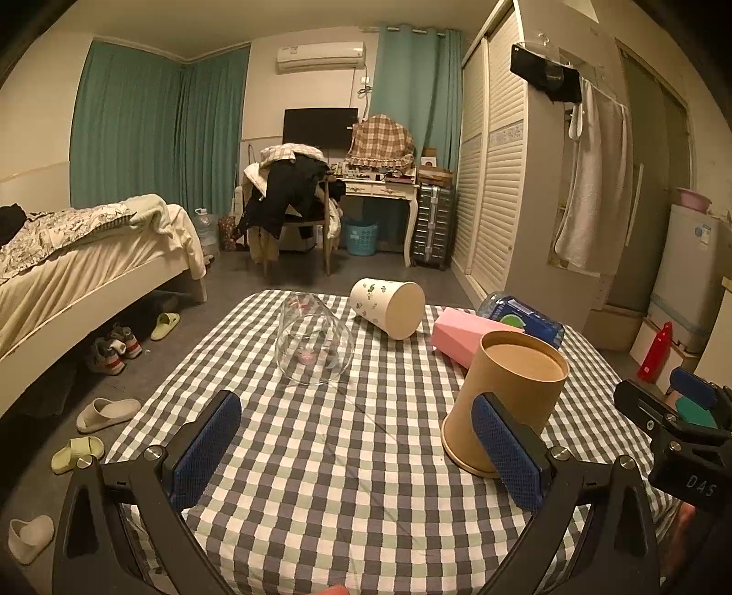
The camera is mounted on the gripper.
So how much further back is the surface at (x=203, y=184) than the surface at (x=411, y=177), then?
0.54 m

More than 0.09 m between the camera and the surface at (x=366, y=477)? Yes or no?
Yes

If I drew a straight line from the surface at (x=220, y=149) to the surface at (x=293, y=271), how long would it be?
1.90 m

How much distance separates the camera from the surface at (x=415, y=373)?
0.28 m

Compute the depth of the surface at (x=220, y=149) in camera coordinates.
2.49 m

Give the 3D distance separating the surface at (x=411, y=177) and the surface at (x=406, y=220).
0.38 m

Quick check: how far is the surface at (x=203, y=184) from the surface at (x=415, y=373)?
3.39 m

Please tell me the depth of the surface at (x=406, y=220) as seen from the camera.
2.31 m

